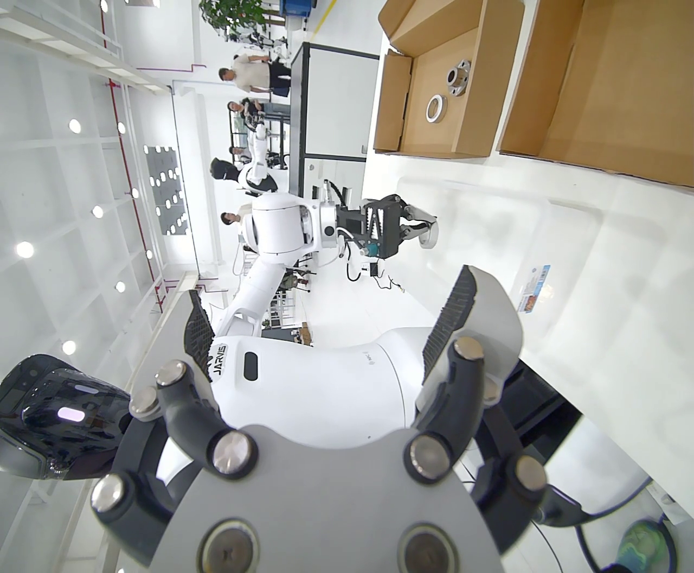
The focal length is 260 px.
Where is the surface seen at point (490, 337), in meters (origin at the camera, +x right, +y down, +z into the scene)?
(0.048, 0.018, 0.076)

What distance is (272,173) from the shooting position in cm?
217.8

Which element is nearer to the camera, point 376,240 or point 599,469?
point 376,240

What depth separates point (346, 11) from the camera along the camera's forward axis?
2428mm

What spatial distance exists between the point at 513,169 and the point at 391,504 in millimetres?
448

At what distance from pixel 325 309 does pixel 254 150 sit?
2.600 m

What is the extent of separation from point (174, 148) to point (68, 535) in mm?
6050

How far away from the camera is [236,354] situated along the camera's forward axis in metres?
0.454

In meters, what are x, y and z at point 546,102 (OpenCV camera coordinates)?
(0.260, -0.210, 0.286)

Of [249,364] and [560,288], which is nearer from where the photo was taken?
[560,288]

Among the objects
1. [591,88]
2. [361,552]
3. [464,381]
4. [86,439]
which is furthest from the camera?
[86,439]

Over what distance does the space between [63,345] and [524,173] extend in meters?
5.119

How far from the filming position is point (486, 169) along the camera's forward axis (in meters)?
0.406

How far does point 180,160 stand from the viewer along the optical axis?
5148mm

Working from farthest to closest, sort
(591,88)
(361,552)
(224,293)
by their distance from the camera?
(224,293)
(591,88)
(361,552)

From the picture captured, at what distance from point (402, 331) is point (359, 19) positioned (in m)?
2.882

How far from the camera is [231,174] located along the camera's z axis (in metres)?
2.089

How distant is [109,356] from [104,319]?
2.057ft

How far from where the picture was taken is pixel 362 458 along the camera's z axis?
0.058m

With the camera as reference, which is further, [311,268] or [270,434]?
[311,268]

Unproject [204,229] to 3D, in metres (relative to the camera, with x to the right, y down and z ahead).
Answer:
(-2.840, -1.070, 5.778)

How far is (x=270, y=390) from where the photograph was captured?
16.62 inches

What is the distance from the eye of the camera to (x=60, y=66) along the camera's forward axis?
10.740 feet
